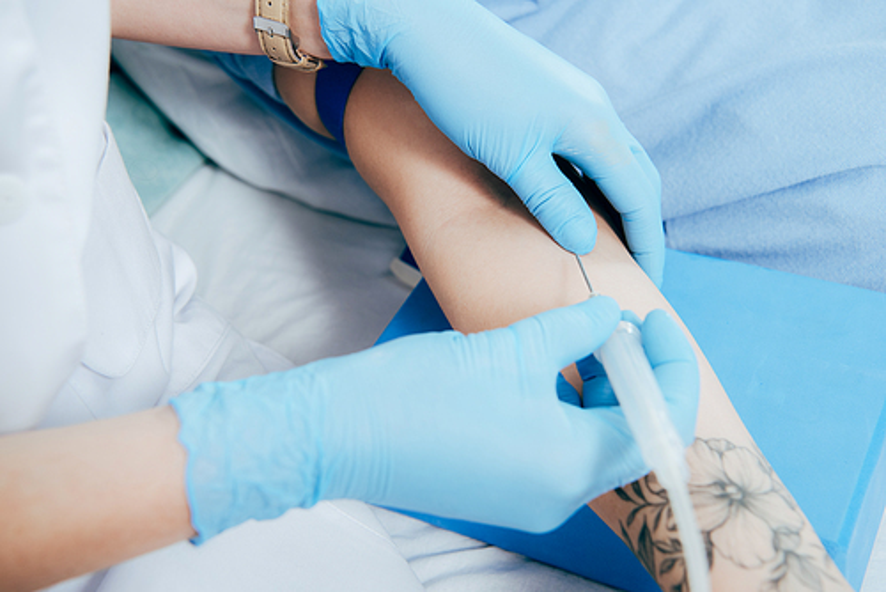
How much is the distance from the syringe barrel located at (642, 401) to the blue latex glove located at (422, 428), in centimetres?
8.3 centimeters.
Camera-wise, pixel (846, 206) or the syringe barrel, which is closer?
The syringe barrel.
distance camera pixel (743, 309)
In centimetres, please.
40.3 centimeters.
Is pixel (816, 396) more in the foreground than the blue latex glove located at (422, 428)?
No.
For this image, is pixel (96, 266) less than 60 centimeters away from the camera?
Yes.
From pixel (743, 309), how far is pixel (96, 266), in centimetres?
34.1 centimeters.
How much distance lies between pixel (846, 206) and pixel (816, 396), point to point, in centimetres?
12.0 centimeters.
